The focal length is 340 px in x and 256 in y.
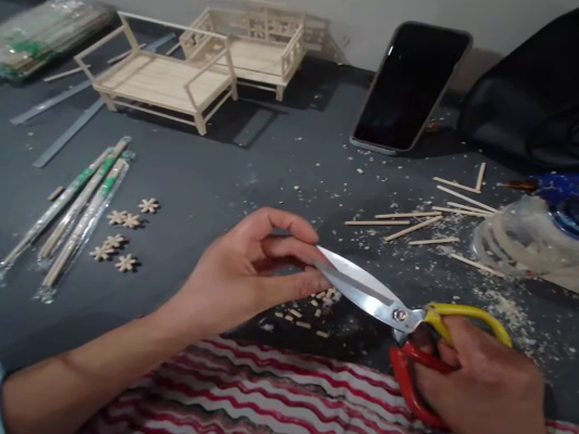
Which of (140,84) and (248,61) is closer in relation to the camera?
(140,84)

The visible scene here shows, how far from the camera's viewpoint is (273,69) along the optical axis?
0.447m

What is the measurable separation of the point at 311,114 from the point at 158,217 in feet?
0.853

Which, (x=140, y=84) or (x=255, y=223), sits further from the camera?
(x=140, y=84)

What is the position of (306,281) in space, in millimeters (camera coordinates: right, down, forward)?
(11, 58, 229)

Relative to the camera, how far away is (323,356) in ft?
0.957

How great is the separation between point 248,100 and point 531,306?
1.484ft

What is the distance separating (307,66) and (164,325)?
1.565 ft

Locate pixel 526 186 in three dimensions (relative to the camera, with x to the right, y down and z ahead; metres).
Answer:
(0.167, -0.028, 0.236)

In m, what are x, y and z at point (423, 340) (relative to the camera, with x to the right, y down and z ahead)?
(0.108, 0.132, 0.274)

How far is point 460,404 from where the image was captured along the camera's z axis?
0.225m

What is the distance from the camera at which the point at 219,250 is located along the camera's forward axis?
0.227 m

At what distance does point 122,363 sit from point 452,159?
1.381 feet

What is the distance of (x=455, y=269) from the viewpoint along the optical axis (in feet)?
1.108

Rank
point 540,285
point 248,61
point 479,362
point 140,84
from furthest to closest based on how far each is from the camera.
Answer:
1. point 248,61
2. point 140,84
3. point 540,285
4. point 479,362

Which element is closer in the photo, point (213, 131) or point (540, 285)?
point (540, 285)

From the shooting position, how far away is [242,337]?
30.0cm

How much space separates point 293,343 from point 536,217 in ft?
0.778

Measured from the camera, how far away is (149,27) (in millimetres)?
586

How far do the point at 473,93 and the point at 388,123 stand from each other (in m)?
0.123

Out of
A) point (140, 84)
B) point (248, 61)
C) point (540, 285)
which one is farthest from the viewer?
point (248, 61)

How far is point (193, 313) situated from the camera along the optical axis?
0.716ft

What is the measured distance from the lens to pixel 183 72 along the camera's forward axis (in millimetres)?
424
